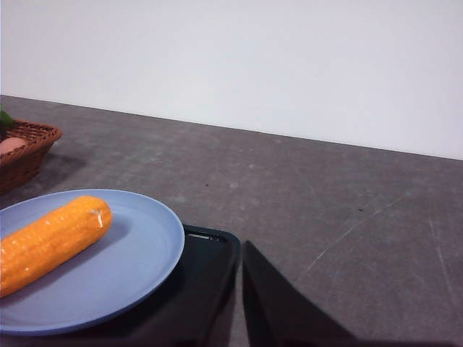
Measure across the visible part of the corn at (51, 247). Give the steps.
Physical span ≈ 4.3 cm
Edges: (36, 221), (61, 263)
Span in pixels = √((61 − 36)² + (263 − 221)²) = 49 px
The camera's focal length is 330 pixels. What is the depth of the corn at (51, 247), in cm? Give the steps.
Distance from the camera = focal length × physical span ÷ span in pixels = 330 × 4.3 ÷ 49 = 29.0 cm
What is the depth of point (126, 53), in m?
0.724
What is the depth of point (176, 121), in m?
0.767
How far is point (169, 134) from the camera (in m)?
0.679
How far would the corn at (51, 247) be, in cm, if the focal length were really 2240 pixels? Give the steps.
Distance from the camera = focal length × physical span ÷ span in pixels = 2240 × 4.3 ÷ 49 = 196.6 cm
